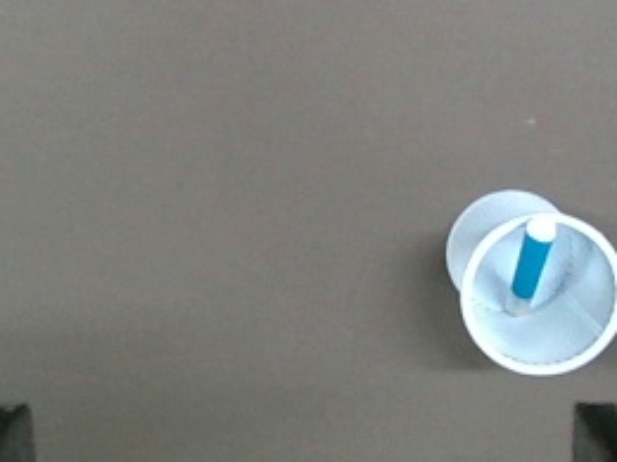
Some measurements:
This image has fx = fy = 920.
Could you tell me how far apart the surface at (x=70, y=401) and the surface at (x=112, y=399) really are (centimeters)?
I get 2.8 centimeters.
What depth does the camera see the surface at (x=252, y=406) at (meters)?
Roughly 0.619 meters.
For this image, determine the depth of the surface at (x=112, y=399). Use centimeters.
I'd estimate 61.9 centimeters.
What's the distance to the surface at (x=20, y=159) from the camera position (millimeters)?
Around 581 millimeters.
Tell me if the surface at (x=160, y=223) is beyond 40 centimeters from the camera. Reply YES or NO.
YES
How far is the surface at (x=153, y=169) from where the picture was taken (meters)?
Depth: 0.581 meters.
